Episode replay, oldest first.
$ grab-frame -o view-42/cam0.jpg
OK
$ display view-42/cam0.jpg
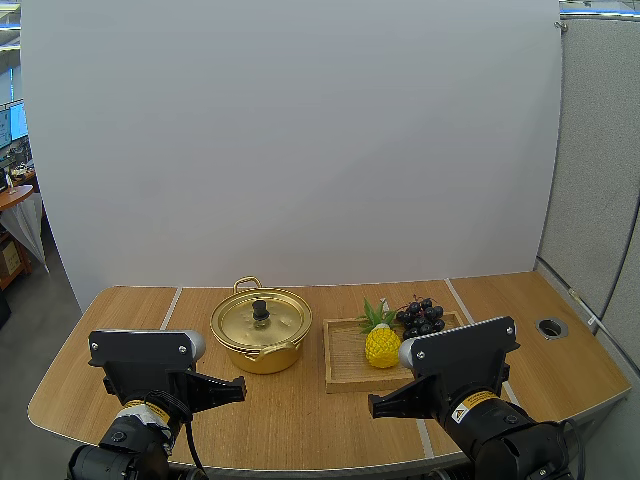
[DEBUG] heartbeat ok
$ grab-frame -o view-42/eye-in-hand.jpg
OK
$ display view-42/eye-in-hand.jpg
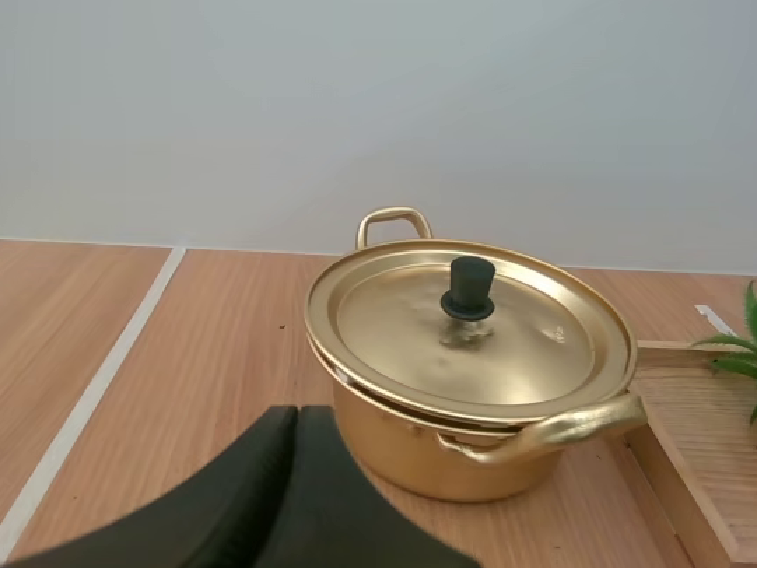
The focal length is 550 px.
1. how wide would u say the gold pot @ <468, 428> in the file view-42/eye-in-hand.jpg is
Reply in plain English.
The gold pot @ <468, 428> in the file view-42/eye-in-hand.jpg is approximately 159 mm in width.
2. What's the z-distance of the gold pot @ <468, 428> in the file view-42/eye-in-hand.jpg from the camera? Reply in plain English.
The photo places the gold pot @ <468, 428> in the file view-42/eye-in-hand.jpg at a depth of 221 mm.
